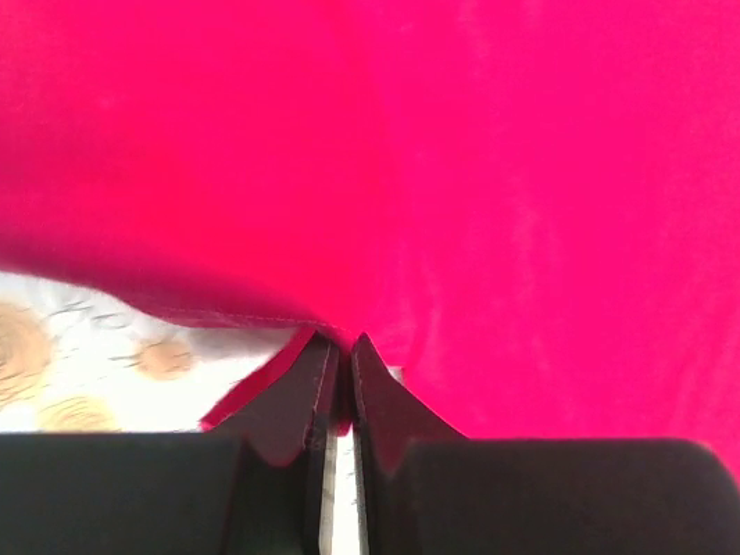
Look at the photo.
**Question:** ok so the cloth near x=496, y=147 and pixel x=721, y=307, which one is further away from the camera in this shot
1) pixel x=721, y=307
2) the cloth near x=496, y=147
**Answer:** 1) pixel x=721, y=307

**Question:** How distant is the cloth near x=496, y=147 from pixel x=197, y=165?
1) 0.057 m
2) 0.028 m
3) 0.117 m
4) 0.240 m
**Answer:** 3) 0.117 m

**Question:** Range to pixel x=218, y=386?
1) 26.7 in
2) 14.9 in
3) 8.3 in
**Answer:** 3) 8.3 in

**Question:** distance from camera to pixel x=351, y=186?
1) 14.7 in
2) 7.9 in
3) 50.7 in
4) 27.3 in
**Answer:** 2) 7.9 in

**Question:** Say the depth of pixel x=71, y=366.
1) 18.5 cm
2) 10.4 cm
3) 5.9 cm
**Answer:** 1) 18.5 cm

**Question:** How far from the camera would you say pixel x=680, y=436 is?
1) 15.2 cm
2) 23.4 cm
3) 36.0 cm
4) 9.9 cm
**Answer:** 3) 36.0 cm

